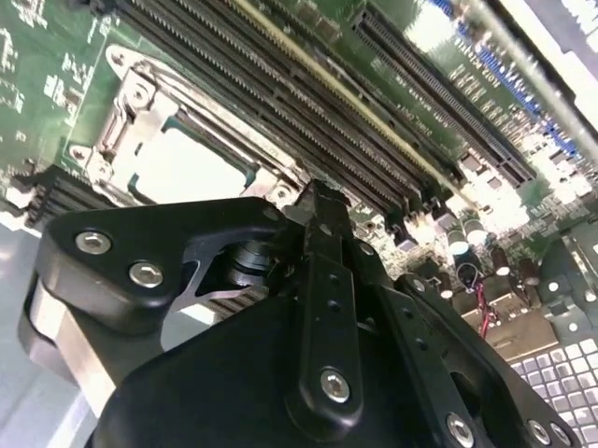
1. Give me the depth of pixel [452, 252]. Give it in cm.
17.1 centimeters
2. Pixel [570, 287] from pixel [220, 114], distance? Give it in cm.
16.7 centimeters
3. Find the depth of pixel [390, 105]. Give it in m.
0.137 meters
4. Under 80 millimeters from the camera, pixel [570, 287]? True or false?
false
